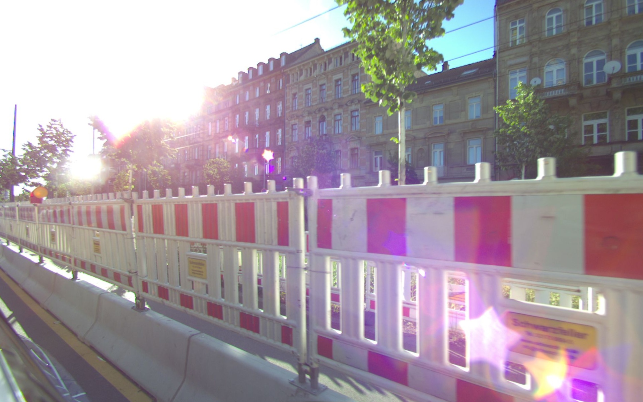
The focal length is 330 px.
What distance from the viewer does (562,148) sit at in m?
19.6

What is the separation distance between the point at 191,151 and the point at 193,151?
2.65 ft

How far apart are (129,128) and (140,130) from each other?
0.47m

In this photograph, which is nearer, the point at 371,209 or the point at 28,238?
the point at 28,238

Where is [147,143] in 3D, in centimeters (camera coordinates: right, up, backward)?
(-557, 182, -1103)

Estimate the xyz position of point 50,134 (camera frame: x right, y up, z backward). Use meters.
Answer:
(-14.08, 3.37, -17.67)

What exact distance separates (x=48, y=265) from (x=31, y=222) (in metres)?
3.53

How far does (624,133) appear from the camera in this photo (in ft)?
69.8

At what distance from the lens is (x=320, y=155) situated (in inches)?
696

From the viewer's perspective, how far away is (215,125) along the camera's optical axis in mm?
2446

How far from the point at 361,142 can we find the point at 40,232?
101ft

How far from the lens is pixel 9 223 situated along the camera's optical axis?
26.4ft

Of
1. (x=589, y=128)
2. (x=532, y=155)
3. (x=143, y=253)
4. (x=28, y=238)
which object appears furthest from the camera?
(x=589, y=128)

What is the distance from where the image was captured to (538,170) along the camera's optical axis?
808 inches

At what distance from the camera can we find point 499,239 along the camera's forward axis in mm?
12049

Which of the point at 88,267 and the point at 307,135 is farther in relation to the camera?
the point at 307,135

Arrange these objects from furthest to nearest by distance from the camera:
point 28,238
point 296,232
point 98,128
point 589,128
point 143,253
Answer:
1. point 589,128
2. point 296,232
3. point 98,128
4. point 143,253
5. point 28,238

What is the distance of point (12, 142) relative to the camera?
27.7 metres

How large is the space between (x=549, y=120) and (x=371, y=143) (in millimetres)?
22047

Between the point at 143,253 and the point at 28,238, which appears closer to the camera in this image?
the point at 28,238

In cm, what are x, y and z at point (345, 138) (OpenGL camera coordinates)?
(307, 642, -3590)

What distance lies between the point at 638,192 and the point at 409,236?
104ft

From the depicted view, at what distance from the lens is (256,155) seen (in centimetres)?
4440
